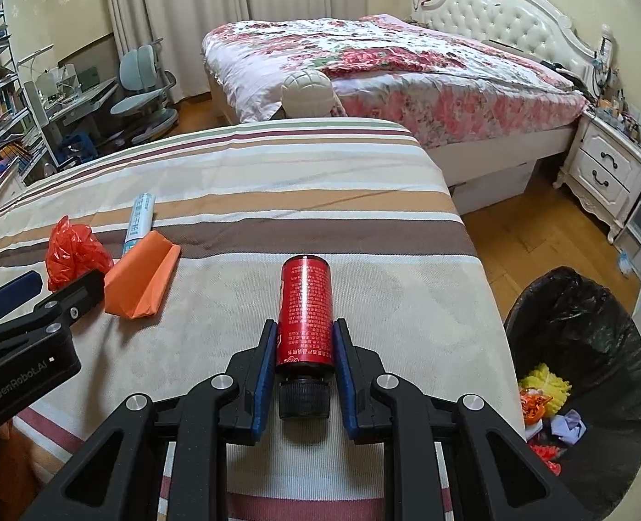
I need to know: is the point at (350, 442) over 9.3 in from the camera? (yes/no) no
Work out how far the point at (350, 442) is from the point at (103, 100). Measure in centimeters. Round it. 229
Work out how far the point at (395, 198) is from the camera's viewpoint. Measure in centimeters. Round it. 19
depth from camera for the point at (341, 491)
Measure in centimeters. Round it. 8
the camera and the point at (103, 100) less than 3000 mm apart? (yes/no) yes
